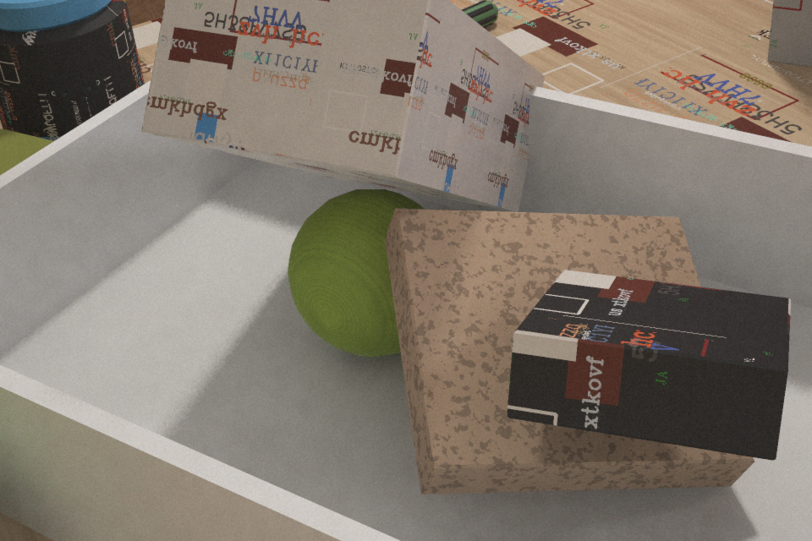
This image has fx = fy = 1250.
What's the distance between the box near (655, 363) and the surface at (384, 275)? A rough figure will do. about 0.15 m
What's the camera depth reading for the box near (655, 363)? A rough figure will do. about 0.35 m
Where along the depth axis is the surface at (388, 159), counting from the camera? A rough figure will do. about 0.41 m
